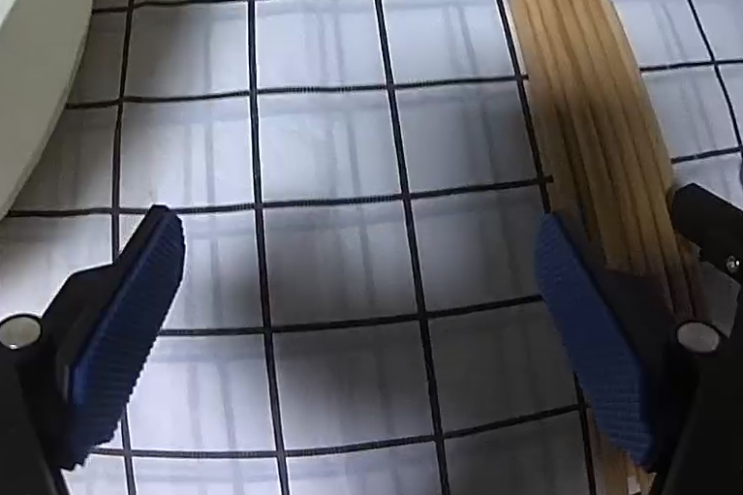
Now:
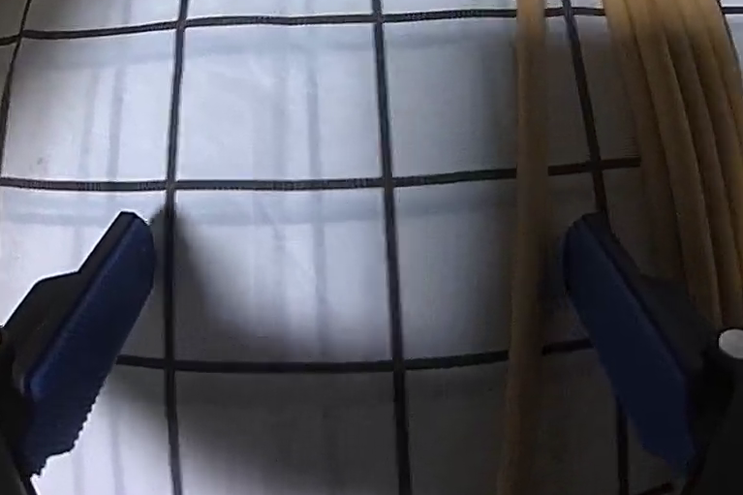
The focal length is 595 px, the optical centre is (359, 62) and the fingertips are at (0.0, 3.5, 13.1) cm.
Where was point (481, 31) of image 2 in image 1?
[462, 94]
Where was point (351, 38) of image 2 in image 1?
[373, 101]
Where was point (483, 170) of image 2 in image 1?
[469, 187]
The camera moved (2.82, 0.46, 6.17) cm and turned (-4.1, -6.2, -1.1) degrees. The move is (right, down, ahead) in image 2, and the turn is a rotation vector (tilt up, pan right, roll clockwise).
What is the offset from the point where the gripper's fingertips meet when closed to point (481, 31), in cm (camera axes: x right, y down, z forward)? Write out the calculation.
Same point in image 1: (462, 94)
Lens distortion: small
With the camera's turn undone = (462, 94) rotated by (4.1, 6.2, 1.1) degrees = (529, 54)
Parallax in x = 529 − 481 = 48 px
Pixels from centre = 529 − 359 = 170 px
Depth = (focal length × move right − pixels from centre × move ahead) ÷ parallax = (595 × 2.82 − 170 × 6.17) ÷ 48 = (1677.9 − 1048.9) ÷ 48 = 629 ÷ 48 = 13.1 cm
Right of the camera = (x − centre x) × depth ÷ focal length = (481 − 359) × 13.1 ÷ 595 = 2.7 cm
Down from the camera = (y − centre y) × depth ÷ focal length = (31 − 62) × 13.1 ÷ 595 = -0.7 cm
Offset = (right, down, depth) − fingertips = (2.7, -0.7, 13.1) − (0.0, 3.5, 13.1) = (2.7, -4.2, 0.0) cm
Between the fingers? no
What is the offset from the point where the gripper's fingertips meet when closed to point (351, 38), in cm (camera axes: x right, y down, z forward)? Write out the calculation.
Same point in image 1: (373, 101)
Lens distortion: small
With the camera's turn undone = (373, 101) rotated by (4.1, 6.2, 1.1) degrees = (437, 59)
Parallax in x = 437 − 351 = 86 px
Pixels from centre = 437 − 359 = 78 px
Depth = (focal length × move right − pixels from centre × move ahead) ÷ parallax = (595 × 2.82 − 78 × 6.17) ÷ 86 = (1677.9 − 481.26) ÷ 86 = 1196.64 ÷ 86 = 13.9 cm
Right of the camera = (x − centre x) × depth ÷ focal length = (351 − 359) × 13.9 ÷ 595 = -0.2 cm
Down from the camera = (y − centre y) × depth ÷ focal length = (38 − 62) × 13.9 ÷ 595 = -0.6 cm
Offset = (right, down, depth) − fingertips = (-0.2, -0.6, 13.9) − (0.0, 3.5, 13.1) = (-0.2, -4.1, 0.8) cm
Between the fingers? no
